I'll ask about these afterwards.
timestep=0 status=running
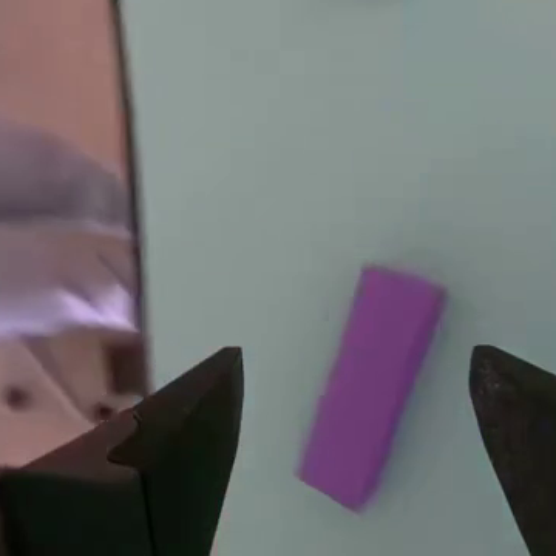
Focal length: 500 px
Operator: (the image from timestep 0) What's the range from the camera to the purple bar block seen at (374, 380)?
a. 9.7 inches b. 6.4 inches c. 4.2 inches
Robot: b
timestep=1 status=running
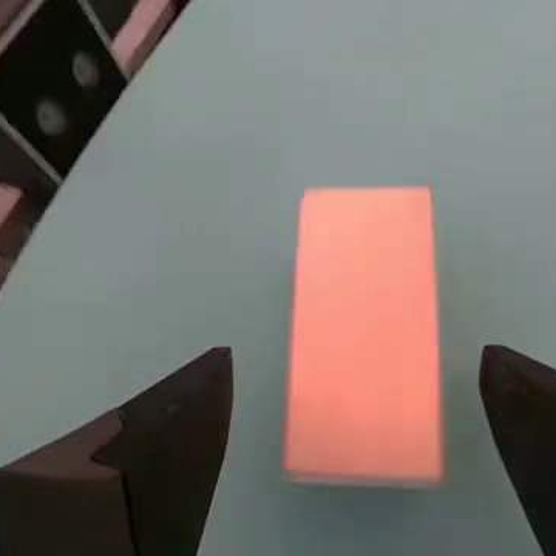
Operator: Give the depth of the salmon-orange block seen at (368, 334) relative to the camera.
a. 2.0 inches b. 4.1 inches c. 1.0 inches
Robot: b
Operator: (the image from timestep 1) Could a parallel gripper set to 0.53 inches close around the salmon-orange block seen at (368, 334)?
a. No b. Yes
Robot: a
